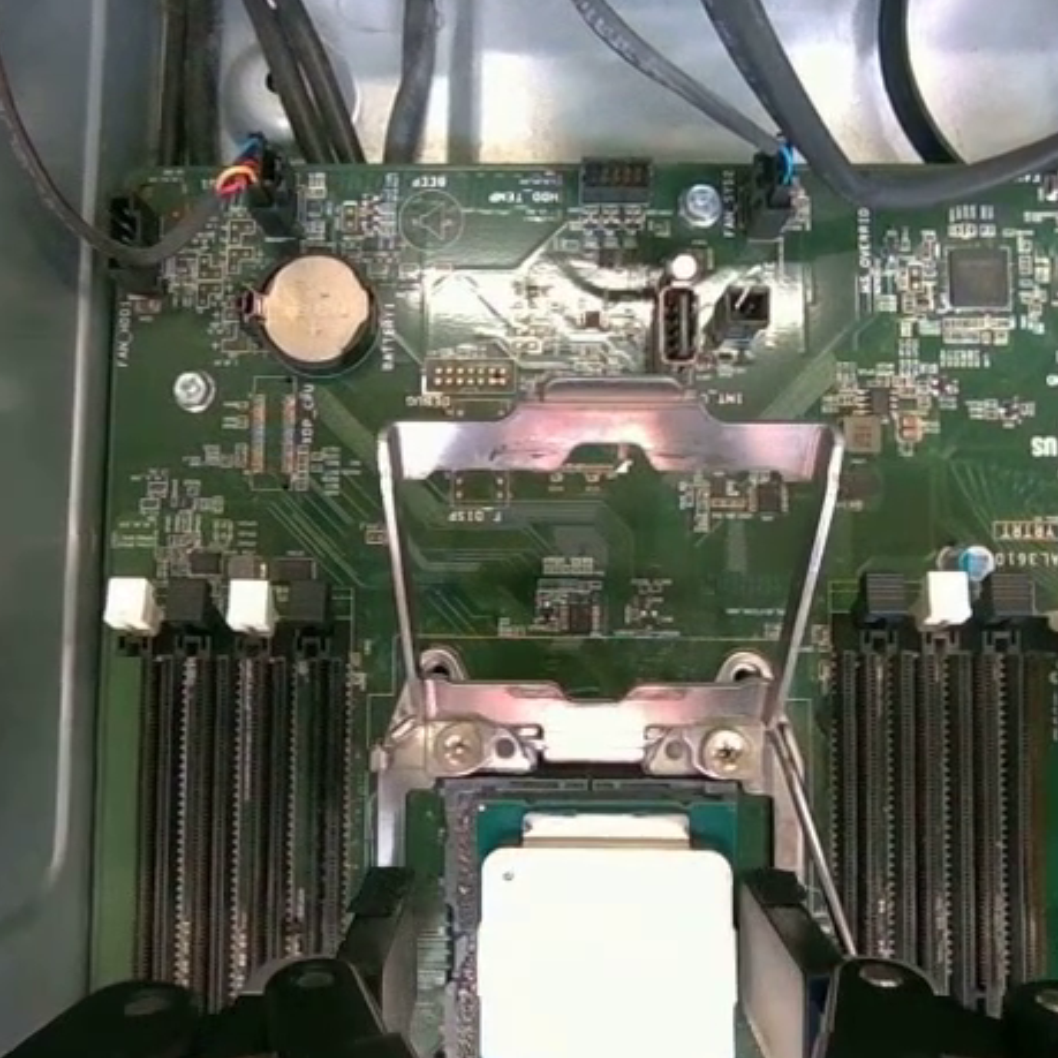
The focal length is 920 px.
The width of the chip at (978,268) is 1 centimetre.
From the lens, the chip at (978,268) is about 17 centimetres away.
